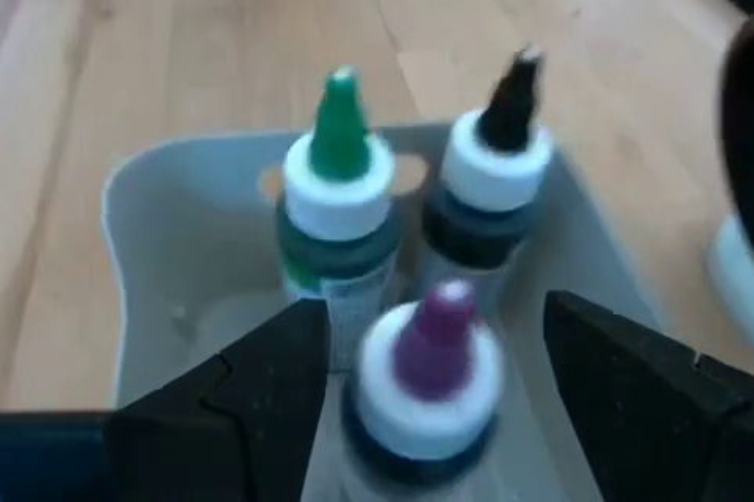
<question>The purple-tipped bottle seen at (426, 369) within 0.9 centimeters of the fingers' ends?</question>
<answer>nope</answer>
